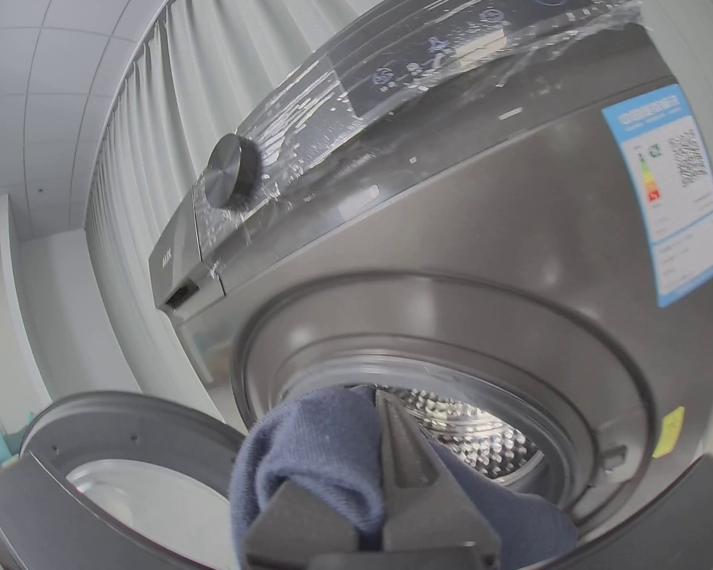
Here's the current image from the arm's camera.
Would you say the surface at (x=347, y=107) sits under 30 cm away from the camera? Yes.
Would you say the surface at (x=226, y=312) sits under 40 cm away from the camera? Yes.
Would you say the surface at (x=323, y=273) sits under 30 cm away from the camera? Yes.
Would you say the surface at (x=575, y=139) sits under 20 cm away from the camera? Yes.
